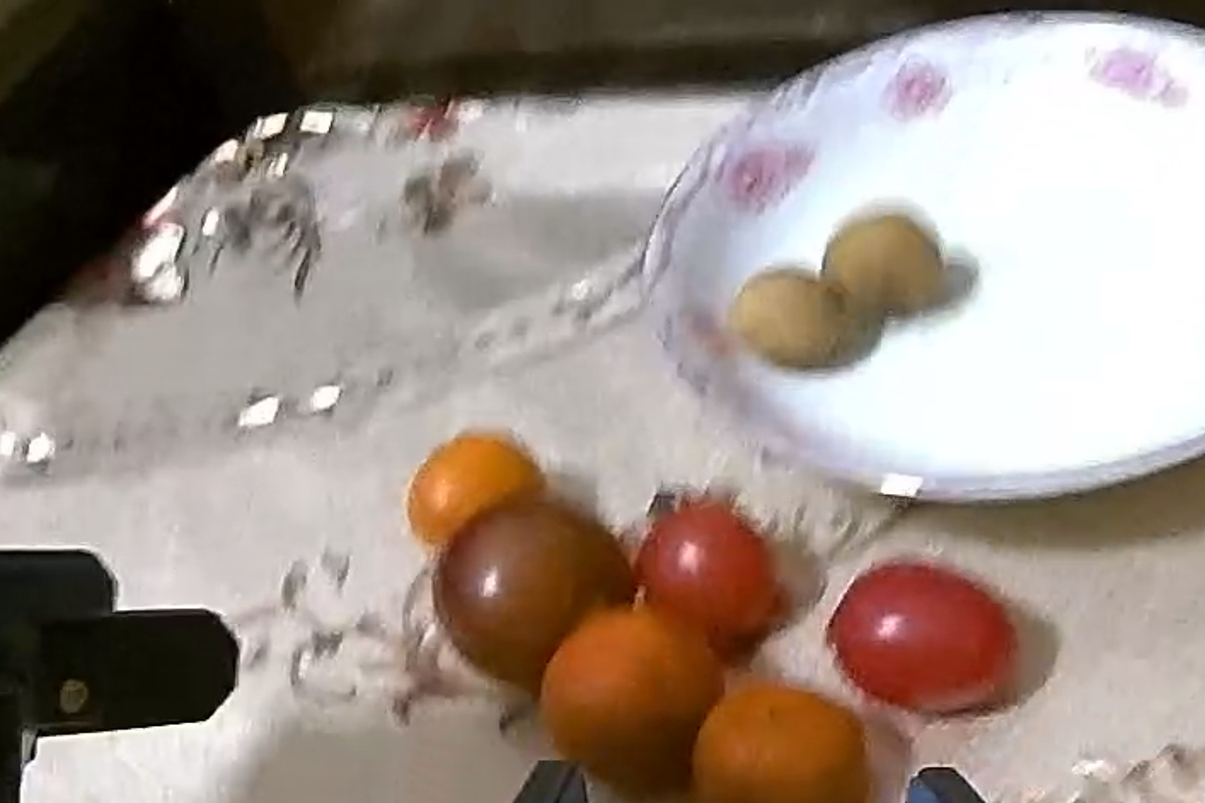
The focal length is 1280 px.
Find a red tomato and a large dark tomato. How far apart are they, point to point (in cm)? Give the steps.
Red tomato: pixel (919, 638), depth ≈ 23.3 cm
Large dark tomato: pixel (522, 577), depth ≈ 24.9 cm
Difference in the image plane ≈ 7.7 cm
Depth difference = 24.9 − 23.3 = 1.6 cm
Distance = √(difference in the image plane² + depth difference²) = √(7.7² + 1.6²) = 7.9 cm
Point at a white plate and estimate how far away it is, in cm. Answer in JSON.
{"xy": [1166, 213], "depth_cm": 31.5}
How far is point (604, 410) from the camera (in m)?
0.325
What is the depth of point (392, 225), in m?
0.402
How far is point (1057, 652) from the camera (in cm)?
24.8
